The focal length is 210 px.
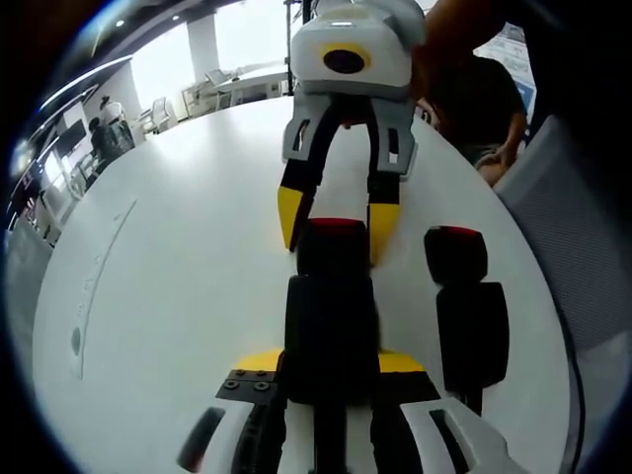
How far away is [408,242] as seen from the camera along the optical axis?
172 mm

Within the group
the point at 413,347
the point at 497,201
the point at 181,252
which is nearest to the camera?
the point at 413,347

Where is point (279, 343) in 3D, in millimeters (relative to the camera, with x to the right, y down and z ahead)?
(-29, 60, 126)

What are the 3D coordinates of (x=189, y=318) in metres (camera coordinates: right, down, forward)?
(-0.106, 0.052, 0.133)

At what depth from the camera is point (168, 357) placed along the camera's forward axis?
0.11 metres

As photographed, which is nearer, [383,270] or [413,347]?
[413,347]

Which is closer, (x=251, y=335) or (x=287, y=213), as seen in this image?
(x=251, y=335)

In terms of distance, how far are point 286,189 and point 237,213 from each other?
0.248 feet

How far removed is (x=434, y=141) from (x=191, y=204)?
0.40 metres

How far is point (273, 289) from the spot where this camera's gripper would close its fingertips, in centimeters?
6.1

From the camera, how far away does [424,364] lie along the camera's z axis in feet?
0.37

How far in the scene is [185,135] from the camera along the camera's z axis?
0.38 meters

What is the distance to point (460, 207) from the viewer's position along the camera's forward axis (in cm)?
20.0

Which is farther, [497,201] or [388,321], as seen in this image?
[497,201]

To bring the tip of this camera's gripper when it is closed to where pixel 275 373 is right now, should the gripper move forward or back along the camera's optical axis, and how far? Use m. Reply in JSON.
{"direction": "back", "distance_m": 0.036}

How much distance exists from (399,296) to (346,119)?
16.2cm

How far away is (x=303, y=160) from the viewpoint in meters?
0.14

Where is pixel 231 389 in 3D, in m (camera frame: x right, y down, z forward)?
(-0.038, 0.057, 0.066)

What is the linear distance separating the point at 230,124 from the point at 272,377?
1.602ft

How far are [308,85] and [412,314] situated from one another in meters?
0.18

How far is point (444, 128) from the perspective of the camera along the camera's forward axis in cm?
66.3

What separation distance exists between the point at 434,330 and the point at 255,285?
0.14 m

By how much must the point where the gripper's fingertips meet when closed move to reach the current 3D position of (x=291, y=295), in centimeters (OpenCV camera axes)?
(-2.2, -3.3, 0.2)

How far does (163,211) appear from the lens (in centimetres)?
20.7

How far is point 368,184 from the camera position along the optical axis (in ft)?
0.46

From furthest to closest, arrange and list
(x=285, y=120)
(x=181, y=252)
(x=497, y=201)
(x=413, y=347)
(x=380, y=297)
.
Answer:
(x=285, y=120) > (x=497, y=201) > (x=181, y=252) > (x=380, y=297) > (x=413, y=347)

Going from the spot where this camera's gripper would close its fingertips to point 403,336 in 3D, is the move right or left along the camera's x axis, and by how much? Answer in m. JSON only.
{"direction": "right", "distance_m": 0.050}
